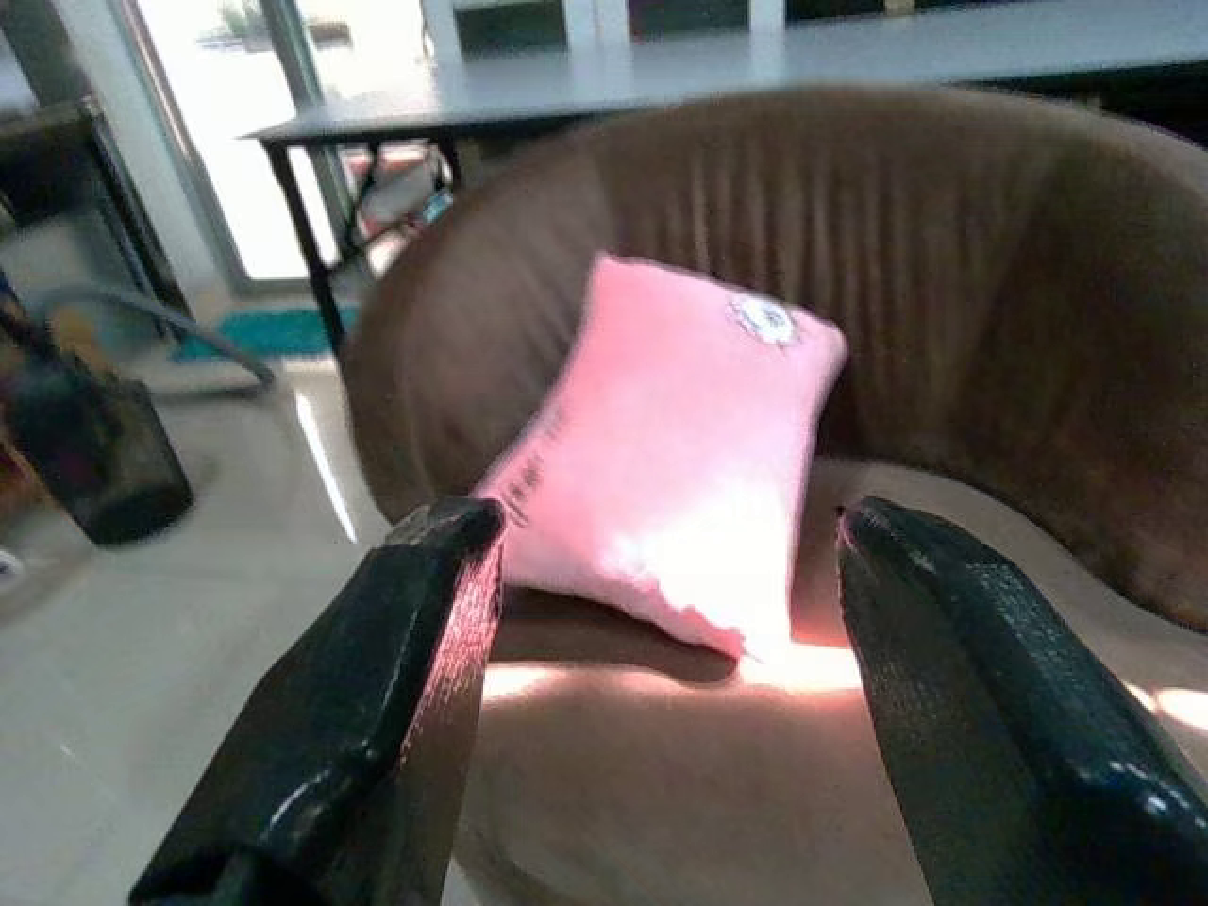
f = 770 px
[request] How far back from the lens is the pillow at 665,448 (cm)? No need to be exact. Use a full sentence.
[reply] From the viewpoint of this photo, the pillow at 665,448 is 62 centimeters away.
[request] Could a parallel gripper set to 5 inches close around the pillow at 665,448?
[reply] no
